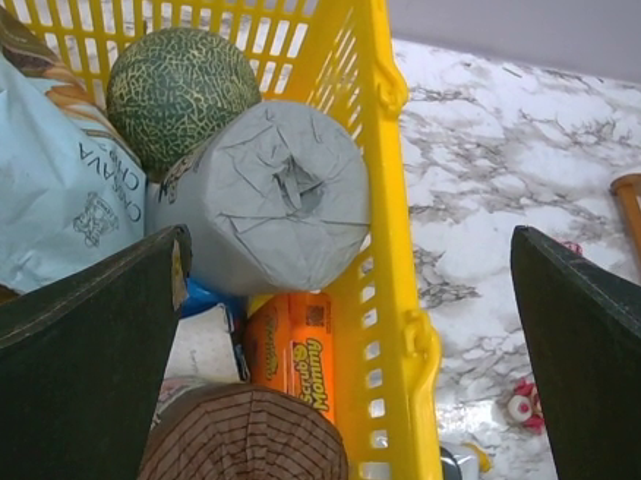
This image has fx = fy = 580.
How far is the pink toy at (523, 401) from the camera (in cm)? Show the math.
Actual span ≈ 4.2 cm
Endpoints: (519, 380), (528, 427)
Span in pixels = √((528 - 519)² + (427 - 380)²) = 48 px
Distance from the camera = focal length · actual span / span in pixels = 580 · 4.2 / 48 = 50.8 cm
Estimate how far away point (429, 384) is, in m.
0.28
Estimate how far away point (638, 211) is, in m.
0.68
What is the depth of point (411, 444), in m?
0.27
